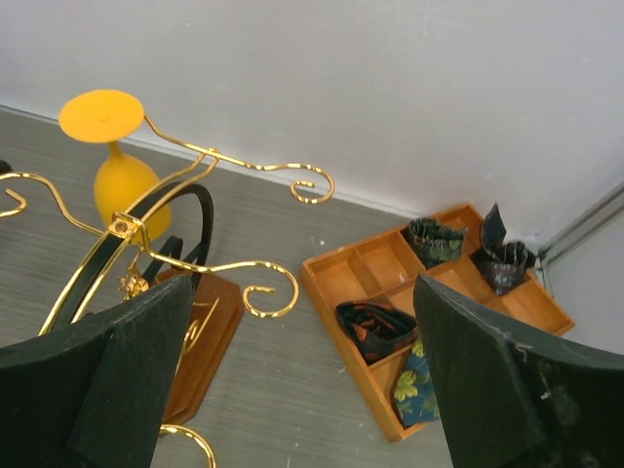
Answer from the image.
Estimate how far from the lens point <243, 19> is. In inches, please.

20.1 in

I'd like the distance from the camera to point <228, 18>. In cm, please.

51.1 cm

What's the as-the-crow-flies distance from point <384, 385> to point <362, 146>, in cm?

37.3 cm

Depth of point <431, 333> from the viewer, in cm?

12.9 cm

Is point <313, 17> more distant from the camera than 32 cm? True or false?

True

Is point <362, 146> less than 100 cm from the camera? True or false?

True

